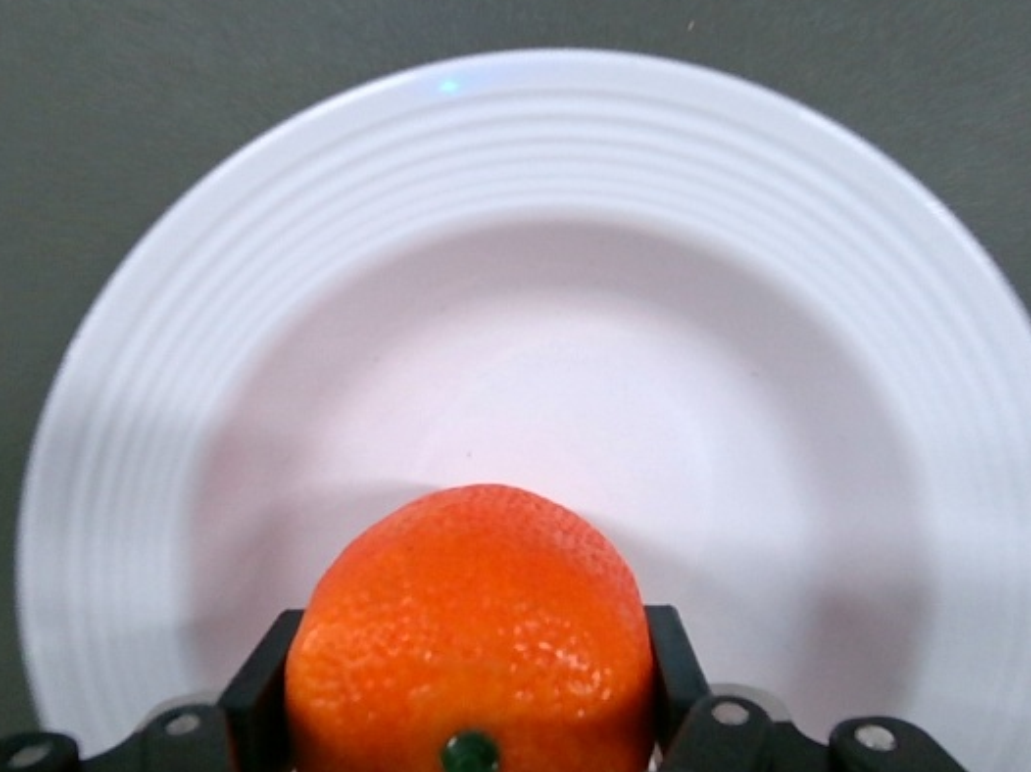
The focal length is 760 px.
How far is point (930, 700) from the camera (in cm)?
16.5
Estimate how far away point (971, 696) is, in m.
0.164
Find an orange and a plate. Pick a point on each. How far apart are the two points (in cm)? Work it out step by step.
Orange: at (469, 680), depth ≈ 11.6 cm
Plate: at (622, 285), depth ≈ 16.5 cm
Offset in the image plane ≈ 7.3 cm
Depth offset = 16.5 - 11.6 = 4.9 cm
Distance = √(offset in the image plane² + depth offset²) = √(7.3² + 4.9²) = 8.8 cm
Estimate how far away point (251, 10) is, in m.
0.170
